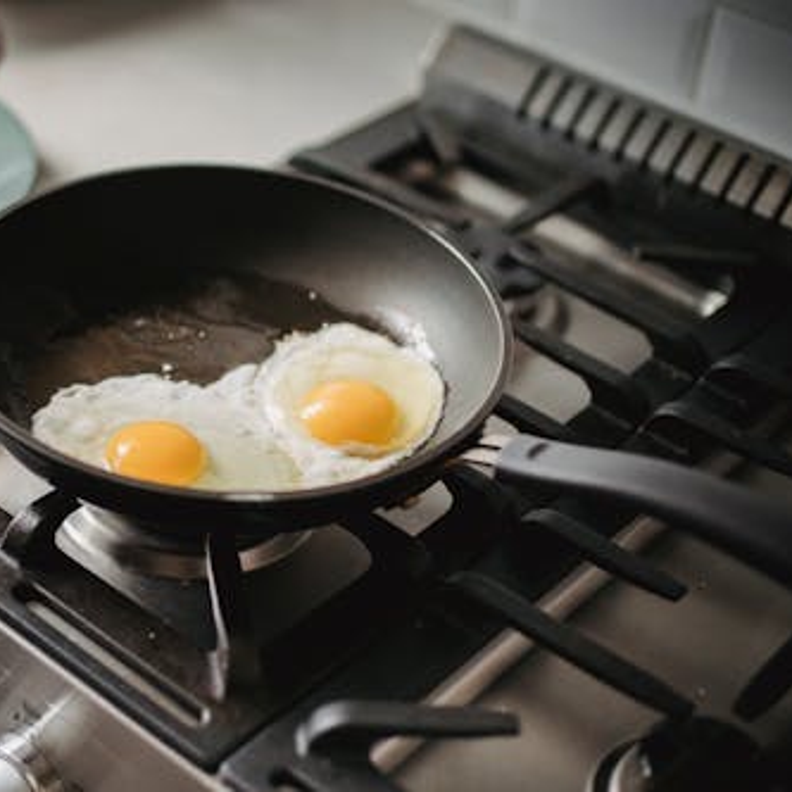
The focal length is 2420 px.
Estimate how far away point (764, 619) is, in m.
1.065
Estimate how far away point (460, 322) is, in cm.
111.8
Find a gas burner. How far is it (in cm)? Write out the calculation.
Pixel: (158, 545)
Edges: (58, 538), (300, 545)
Size in pixels = √((300 - 58)² + (545 - 538)²) = 242 px
Real size ≈ 10.6 cm
Depth = focal length × real size / size in pixels = 2420 × 10.6 / 242 = 106.0 cm
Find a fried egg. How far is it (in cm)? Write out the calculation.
Pixel: (167, 431)
Edges: (36, 412), (288, 457)
Size in pixels = √((288 - 36)² + (457 - 412)²) = 256 px
Real size ≈ 11.4 cm
Depth = focal length × real size / size in pixels = 2420 × 11.4 / 256 = 107.8 cm
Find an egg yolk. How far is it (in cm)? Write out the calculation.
Pixel: (158, 453)
Edges: (108, 445), (205, 460)
Size in pixels = √((205 - 108)² + (460 - 445)²) = 98 px
Real size ≈ 4.3 cm
Depth = focal length × real size / size in pixels = 2420 × 4.3 / 98 = 106.2 cm
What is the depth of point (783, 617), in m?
1.069
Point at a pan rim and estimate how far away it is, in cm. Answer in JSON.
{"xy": [222, 495], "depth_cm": 95.9}
